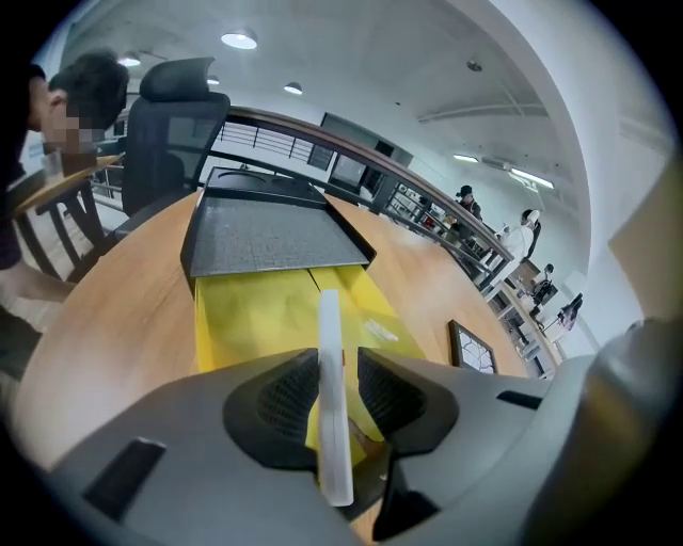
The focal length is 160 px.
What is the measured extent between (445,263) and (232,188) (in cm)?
73.3

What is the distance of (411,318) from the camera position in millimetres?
272

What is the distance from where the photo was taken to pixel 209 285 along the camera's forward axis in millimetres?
156

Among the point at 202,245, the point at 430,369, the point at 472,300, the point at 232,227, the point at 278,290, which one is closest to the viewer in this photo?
the point at 430,369

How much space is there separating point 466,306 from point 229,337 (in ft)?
1.823

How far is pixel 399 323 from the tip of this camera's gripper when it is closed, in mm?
97

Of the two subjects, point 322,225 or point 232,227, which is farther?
point 322,225

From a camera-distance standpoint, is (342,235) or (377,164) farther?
(377,164)

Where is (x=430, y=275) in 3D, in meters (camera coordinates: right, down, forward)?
(0.264, 0.010, 0.446)

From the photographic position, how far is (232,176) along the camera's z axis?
21.6 cm

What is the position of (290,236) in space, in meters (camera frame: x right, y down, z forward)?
(-0.063, -0.044, 0.191)

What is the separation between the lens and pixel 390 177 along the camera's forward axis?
68.3 centimetres

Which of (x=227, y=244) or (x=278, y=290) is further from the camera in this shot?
(x=278, y=290)

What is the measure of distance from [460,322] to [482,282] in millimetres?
1362

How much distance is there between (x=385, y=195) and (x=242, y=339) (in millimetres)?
815

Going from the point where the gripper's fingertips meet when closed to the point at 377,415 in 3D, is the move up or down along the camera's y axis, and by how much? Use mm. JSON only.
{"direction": "down", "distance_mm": 34}

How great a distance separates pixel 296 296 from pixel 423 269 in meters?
0.399

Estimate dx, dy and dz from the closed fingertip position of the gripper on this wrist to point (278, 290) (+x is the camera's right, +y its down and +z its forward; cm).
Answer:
(-8.9, -3.0, 8.5)

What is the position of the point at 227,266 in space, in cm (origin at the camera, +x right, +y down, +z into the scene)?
(-10.0, -0.5, 12.4)

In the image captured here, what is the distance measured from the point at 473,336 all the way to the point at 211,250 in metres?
0.474

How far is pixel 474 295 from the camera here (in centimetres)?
50.5

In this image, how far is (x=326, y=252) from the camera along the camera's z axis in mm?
195

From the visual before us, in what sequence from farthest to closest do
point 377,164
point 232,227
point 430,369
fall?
1. point 377,164
2. point 232,227
3. point 430,369

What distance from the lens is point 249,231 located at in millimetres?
166

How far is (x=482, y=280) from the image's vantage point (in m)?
1.243

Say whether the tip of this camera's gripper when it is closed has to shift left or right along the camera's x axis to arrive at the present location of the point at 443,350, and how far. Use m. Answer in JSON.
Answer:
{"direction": "right", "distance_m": 0.171}

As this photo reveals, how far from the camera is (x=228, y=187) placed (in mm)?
189
